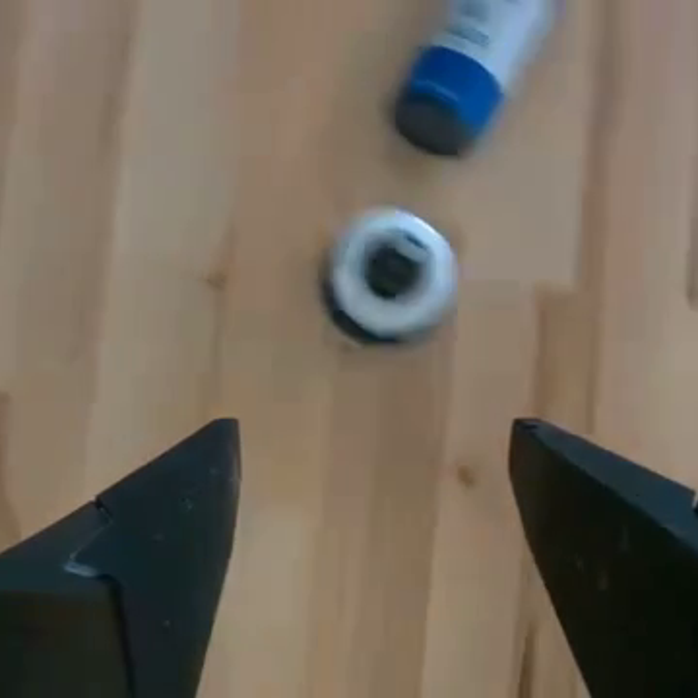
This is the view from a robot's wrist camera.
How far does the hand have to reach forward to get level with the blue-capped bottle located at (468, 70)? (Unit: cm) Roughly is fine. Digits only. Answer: 14
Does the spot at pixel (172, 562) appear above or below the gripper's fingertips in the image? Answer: Below
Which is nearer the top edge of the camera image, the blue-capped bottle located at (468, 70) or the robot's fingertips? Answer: The blue-capped bottle located at (468, 70)
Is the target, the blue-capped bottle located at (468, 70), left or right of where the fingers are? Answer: right
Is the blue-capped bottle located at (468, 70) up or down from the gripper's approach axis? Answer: up
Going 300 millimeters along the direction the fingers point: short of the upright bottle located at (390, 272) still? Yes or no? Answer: No
